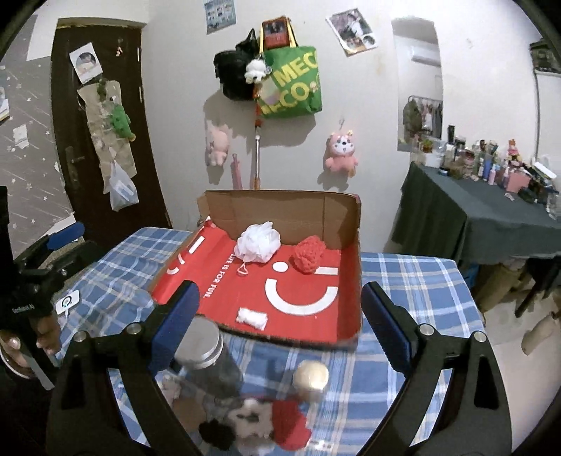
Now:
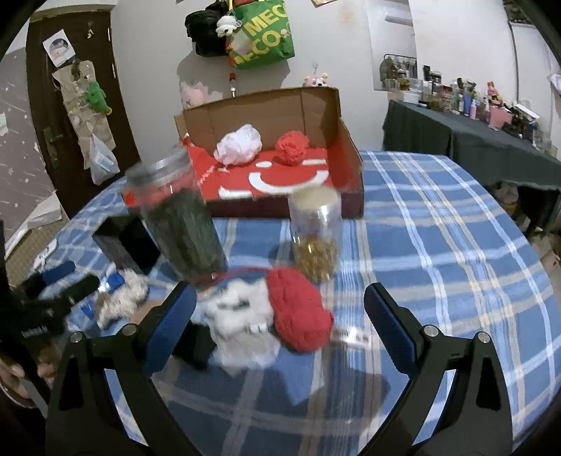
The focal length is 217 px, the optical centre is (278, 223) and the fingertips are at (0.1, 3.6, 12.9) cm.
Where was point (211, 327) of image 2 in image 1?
[231, 428]
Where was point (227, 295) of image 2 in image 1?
[242, 409]
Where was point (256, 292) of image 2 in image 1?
[264, 411]
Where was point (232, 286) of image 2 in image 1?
[247, 403]
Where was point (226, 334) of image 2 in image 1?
[241, 436]
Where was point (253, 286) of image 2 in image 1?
[262, 406]
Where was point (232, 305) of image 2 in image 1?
[245, 416]
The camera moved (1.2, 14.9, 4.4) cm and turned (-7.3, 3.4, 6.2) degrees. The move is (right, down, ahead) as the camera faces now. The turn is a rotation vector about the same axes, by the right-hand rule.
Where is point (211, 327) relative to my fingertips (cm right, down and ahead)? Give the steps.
Same point in image 1: (231, 428)
Lens distortion: too large to triangulate
Estimated depth ≈ 15.0 cm
Right of the camera ≈ -5.2 cm
Down from the camera ≈ 8.1 cm
From the fingertips = (right, down, depth) − fingertips = (-5.2, 8.1, 15.0) − (0.1, 3.6, 12.9) = (-5.3, 4.5, 2.1) cm
Between the fingers? no
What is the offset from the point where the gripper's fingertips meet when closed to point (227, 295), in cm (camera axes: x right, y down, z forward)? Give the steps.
Same point in image 1: (242, 409)
Lens distortion: too large to triangulate
Estimated depth ≈ 17.3 cm
Right of the camera ≈ -4.3 cm
Down from the camera ≈ 6.0 cm
From the fingertips = (right, down, depth) − fingertips = (-4.3, 6.0, 17.3) − (0.1, 3.6, 12.9) = (-4.4, 2.4, 4.4) cm
Between the fingers? no
